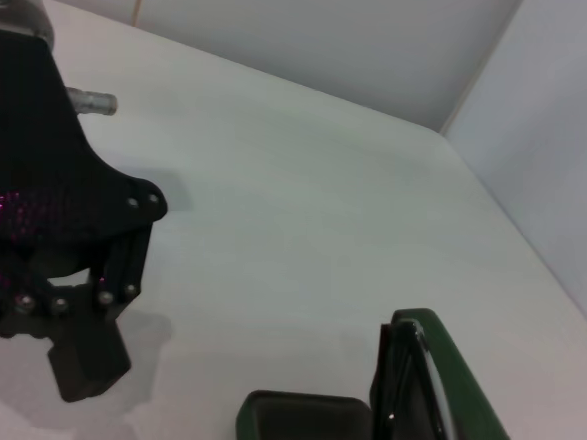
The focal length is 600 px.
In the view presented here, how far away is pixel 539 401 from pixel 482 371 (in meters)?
0.046

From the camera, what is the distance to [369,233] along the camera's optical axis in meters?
0.545

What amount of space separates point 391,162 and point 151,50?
300mm

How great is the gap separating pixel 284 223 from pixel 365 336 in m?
0.121

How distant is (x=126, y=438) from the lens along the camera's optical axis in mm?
299

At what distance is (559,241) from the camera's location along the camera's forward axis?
65.2 centimetres

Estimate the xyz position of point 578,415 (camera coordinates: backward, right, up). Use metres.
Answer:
(-0.452, 0.212, -0.146)

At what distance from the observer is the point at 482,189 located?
2.587 feet

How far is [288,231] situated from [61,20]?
35.4cm

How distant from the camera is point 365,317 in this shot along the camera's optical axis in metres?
0.446

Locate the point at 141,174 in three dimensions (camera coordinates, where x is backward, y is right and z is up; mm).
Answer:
(-475, -118, 35)

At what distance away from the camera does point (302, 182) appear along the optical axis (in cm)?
57.5

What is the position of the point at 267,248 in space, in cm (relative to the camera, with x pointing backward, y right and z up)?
(-46.2, -2.0, -2.2)

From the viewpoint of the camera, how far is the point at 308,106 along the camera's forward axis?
2.468 feet

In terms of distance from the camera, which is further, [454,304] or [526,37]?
[526,37]

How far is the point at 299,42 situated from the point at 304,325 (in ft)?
1.668

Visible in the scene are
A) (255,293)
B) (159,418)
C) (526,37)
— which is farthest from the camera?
(526,37)

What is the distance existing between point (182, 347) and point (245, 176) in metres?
0.214

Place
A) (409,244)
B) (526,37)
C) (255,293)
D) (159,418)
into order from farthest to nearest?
1. (526,37)
2. (409,244)
3. (255,293)
4. (159,418)

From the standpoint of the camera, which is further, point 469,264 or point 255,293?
point 469,264

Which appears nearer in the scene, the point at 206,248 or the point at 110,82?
the point at 206,248

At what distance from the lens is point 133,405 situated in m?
0.315

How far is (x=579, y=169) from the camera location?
650 mm
